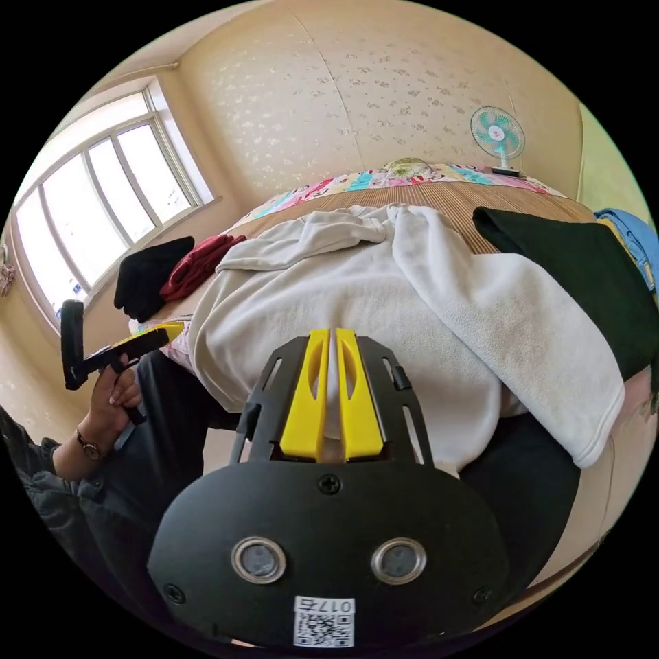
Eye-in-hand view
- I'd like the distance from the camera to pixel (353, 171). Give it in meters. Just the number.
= 1.303
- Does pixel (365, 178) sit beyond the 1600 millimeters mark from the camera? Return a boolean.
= false
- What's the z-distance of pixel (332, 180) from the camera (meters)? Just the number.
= 1.287
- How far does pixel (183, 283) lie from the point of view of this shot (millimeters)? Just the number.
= 583
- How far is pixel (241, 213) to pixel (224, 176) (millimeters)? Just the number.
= 507
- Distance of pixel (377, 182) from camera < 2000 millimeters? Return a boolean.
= true
